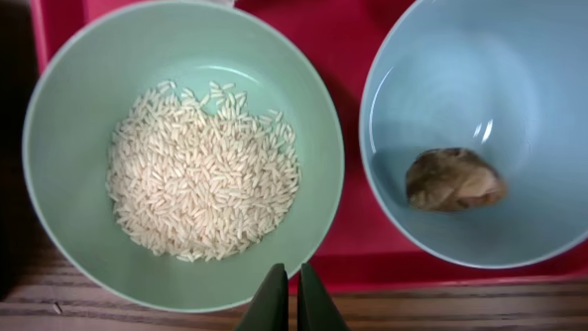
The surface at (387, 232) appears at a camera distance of 17.7 centimeters.
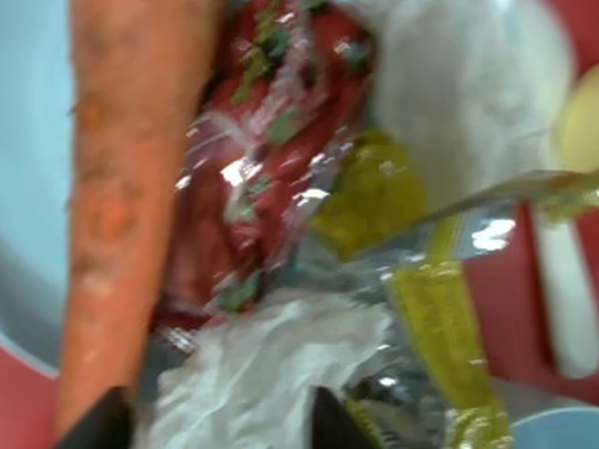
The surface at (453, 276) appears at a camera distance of 18.9 centimeters.
